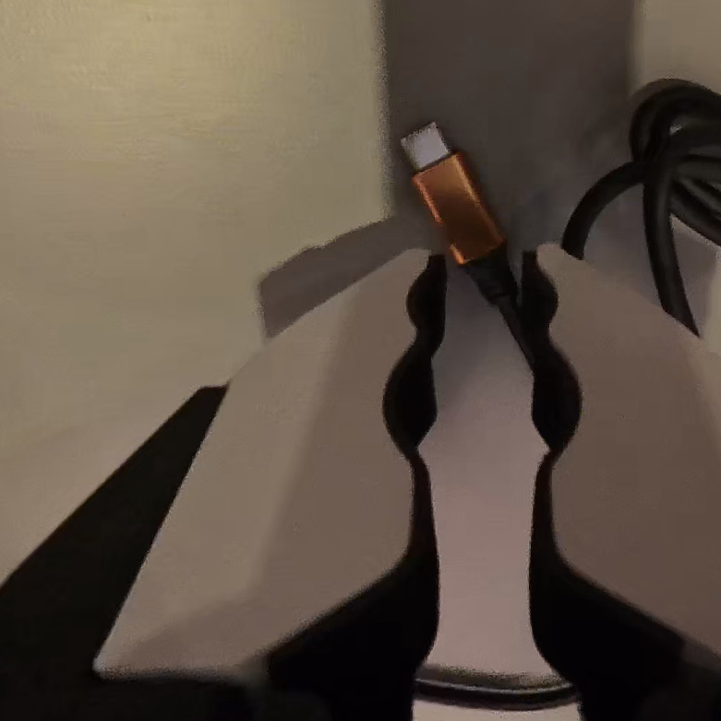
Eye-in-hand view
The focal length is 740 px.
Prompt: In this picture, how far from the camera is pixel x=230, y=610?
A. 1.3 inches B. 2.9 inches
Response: B. 2.9 inches

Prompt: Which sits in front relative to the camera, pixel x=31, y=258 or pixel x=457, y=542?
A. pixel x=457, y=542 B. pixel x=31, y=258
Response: B. pixel x=31, y=258

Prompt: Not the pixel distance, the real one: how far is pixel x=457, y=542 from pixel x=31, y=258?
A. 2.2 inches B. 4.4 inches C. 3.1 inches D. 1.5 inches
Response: B. 4.4 inches

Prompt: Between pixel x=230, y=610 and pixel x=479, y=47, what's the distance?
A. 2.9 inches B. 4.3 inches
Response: B. 4.3 inches

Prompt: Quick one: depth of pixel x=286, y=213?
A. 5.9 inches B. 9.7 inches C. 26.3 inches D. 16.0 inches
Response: A. 5.9 inches

